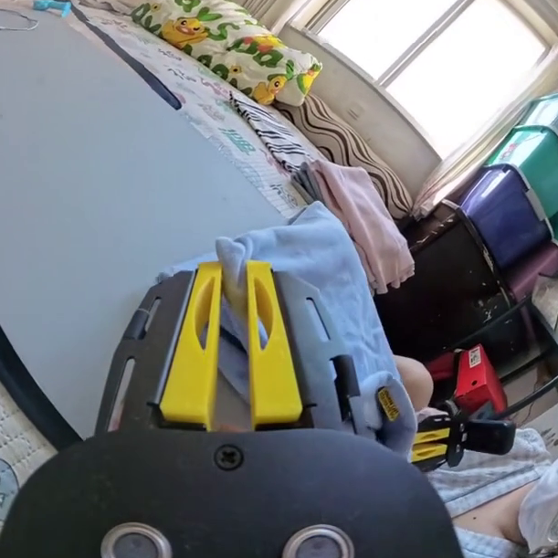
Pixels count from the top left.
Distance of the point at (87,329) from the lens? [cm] 14.4 cm
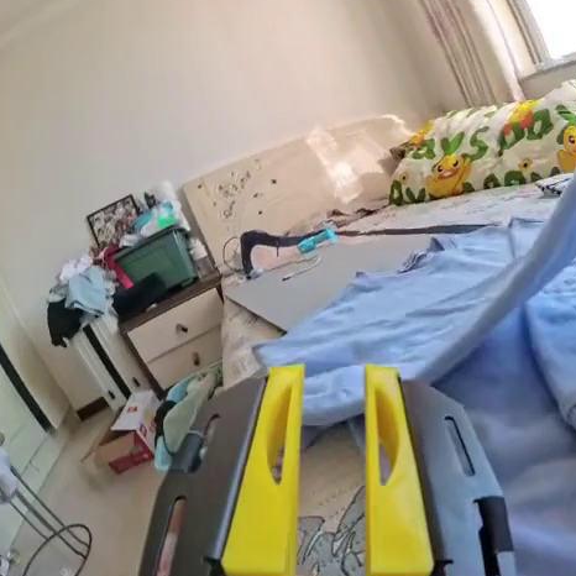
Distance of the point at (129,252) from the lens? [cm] 174.8 cm
